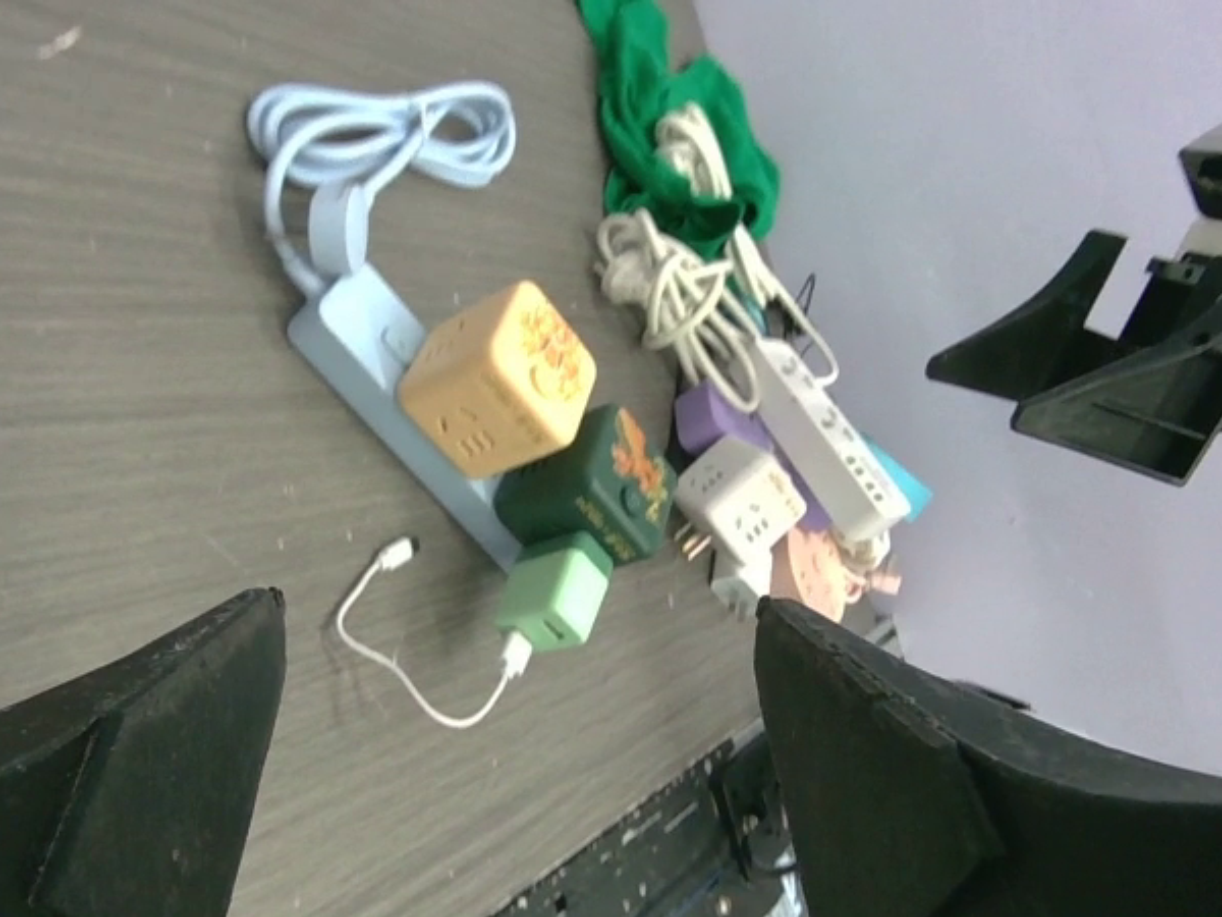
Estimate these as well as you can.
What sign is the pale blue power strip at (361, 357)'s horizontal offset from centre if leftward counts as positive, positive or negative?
Positive
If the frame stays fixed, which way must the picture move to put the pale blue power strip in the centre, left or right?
Right
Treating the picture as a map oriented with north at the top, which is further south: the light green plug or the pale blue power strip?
The light green plug
